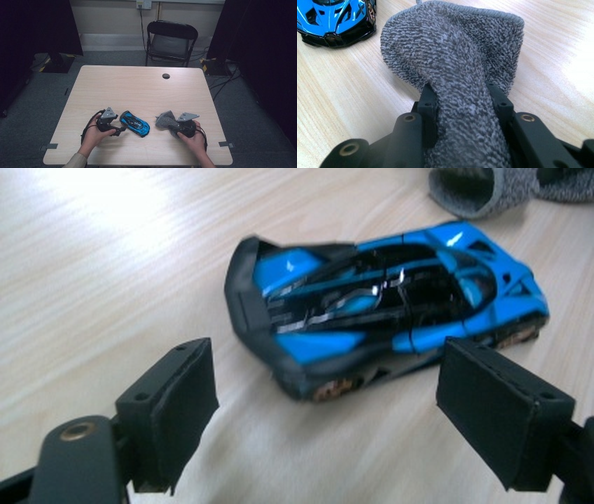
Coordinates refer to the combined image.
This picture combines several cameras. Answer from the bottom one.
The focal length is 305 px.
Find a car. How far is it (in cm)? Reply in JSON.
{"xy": [381, 311], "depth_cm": 11.9}
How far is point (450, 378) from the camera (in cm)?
8.5
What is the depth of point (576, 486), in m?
0.056
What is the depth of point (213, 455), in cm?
11.4
